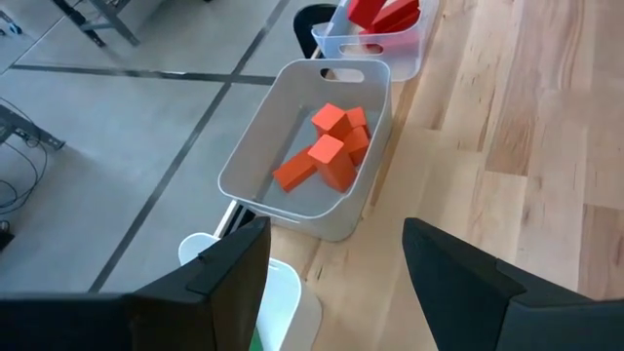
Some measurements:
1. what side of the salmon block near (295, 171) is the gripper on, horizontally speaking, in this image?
right
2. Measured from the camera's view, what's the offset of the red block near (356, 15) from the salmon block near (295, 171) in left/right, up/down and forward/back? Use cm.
right: 7.5, up: 19.4 and forward: 0.9
